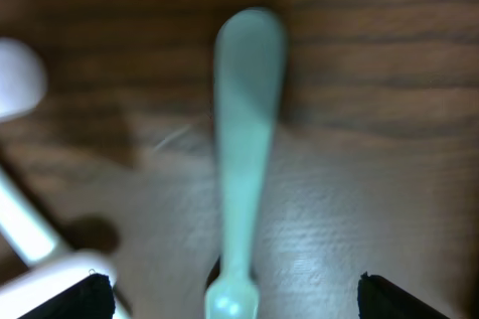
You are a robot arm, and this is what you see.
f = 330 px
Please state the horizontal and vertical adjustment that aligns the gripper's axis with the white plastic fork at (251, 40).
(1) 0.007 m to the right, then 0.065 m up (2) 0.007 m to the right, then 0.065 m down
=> (1)
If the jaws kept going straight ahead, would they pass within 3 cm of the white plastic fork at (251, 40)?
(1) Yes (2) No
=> (2)
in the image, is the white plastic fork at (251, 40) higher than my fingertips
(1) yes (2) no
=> (1)
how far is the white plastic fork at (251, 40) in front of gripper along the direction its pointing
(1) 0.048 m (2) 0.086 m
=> (1)
